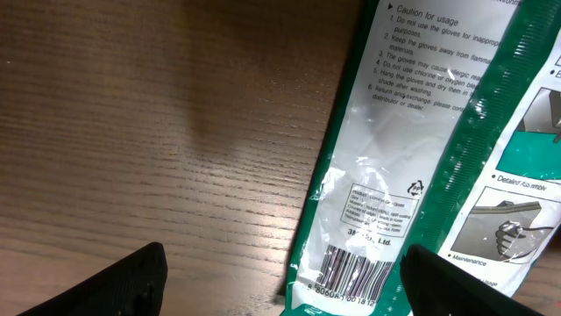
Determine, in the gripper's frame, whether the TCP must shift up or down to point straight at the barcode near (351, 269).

Down.

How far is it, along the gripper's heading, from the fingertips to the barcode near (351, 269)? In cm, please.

3.9 cm.

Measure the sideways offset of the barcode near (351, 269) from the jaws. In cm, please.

3.8 cm right.

